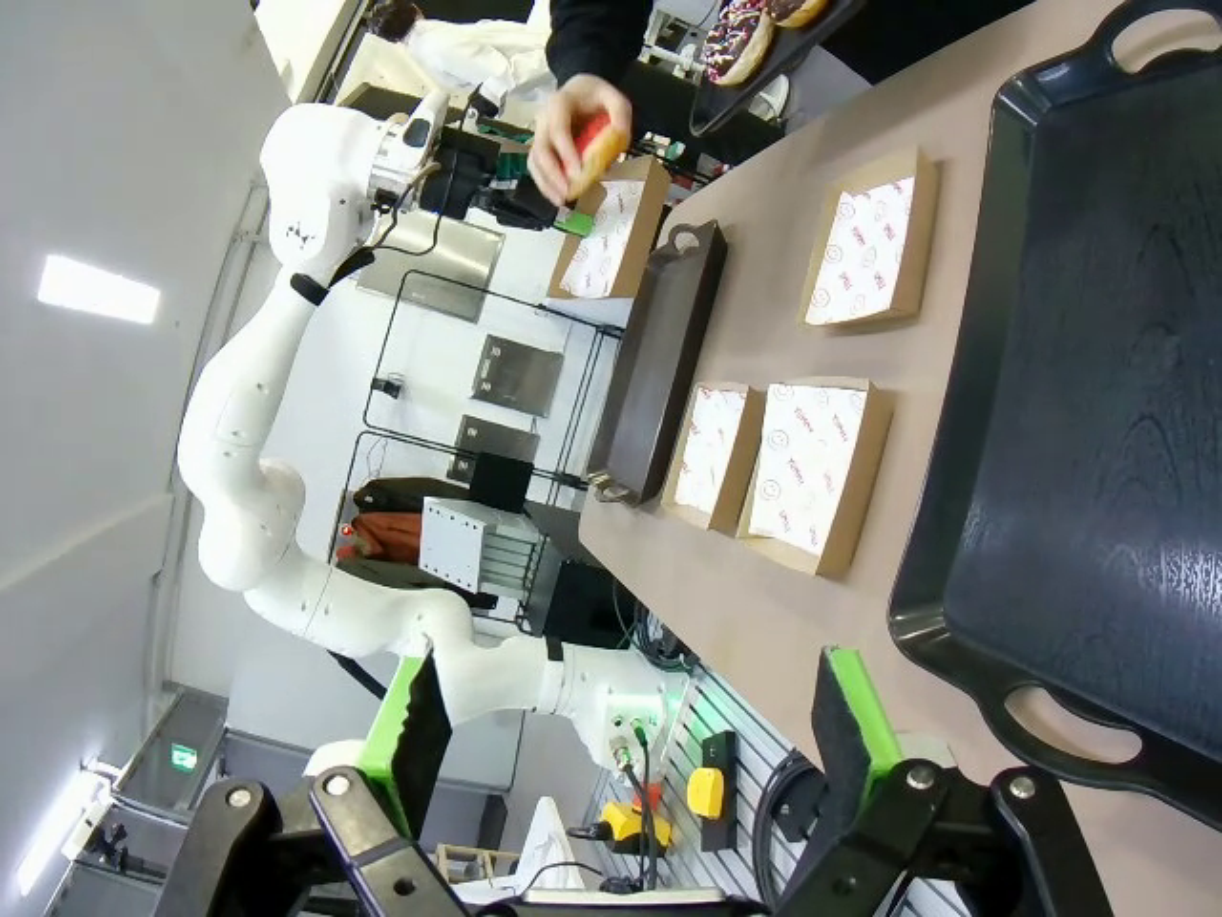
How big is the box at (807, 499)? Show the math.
Actual span ≈ 14.8 cm
Edge pixels: (792, 566), (835, 379)
Apparent span = √((835 − 792)² + (566 − 379)²) = 192 px
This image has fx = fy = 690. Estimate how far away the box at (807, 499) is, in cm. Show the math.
Distance = focal length × actual span ÷ apparent span = 690 × 14.8 ÷ 192 = 53.2 cm
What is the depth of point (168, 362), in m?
2.962
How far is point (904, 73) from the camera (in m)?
0.535
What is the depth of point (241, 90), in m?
2.668
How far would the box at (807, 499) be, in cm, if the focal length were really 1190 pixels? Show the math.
Distance = focal length × actual span ÷ apparent span = 1190 × 14.8 ÷ 192 = 91.7 cm
